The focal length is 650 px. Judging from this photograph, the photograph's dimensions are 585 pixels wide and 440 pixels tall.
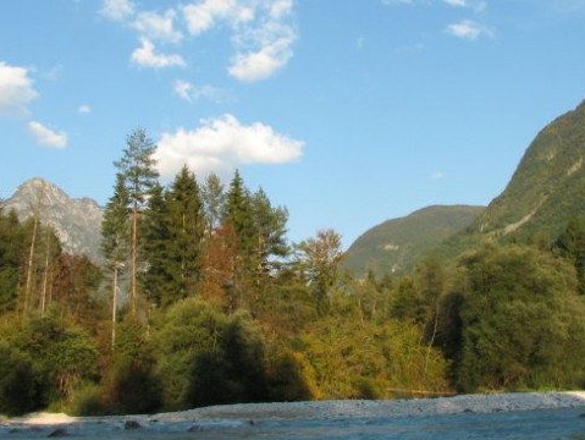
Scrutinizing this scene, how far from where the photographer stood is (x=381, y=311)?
72.3 metres

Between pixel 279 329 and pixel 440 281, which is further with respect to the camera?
pixel 440 281

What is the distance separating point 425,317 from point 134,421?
38264mm

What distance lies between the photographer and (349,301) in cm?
6081

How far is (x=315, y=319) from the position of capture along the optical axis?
185 feet

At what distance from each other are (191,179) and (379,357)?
75.3ft

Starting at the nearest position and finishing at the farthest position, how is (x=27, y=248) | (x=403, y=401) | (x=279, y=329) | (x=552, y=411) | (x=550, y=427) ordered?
(x=550, y=427), (x=552, y=411), (x=403, y=401), (x=279, y=329), (x=27, y=248)

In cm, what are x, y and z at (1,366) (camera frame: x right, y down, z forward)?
(-1860, 933, 4244)

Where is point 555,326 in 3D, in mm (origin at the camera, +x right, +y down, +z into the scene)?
(20562, 8370, 50704)

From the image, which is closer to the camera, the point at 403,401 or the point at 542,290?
the point at 403,401

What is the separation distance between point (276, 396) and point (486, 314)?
19668 millimetres

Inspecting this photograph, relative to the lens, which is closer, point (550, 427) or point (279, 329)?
point (550, 427)

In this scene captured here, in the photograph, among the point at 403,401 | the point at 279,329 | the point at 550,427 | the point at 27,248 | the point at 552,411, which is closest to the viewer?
the point at 550,427

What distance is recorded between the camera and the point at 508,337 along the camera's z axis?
52.0 meters

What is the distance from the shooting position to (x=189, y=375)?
42330mm

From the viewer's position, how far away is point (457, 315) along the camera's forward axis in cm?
5971

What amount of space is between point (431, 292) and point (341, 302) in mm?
12425

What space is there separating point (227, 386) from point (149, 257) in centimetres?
1650

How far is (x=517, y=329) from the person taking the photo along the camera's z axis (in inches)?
2024

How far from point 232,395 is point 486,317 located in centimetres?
2307

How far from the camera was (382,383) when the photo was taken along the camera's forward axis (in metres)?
52.0

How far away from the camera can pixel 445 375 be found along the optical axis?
187ft

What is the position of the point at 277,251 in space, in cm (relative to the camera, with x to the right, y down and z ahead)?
(-139, 297, 6230)
